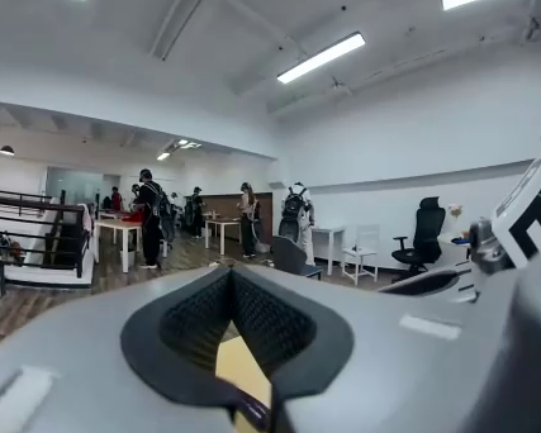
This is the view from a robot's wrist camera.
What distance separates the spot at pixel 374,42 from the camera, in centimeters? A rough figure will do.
202
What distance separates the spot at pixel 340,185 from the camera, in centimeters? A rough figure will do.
359
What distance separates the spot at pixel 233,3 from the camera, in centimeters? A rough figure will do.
115
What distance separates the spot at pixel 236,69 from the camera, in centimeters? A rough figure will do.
269
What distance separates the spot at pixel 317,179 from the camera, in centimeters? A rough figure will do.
380
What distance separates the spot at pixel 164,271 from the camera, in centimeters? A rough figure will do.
279
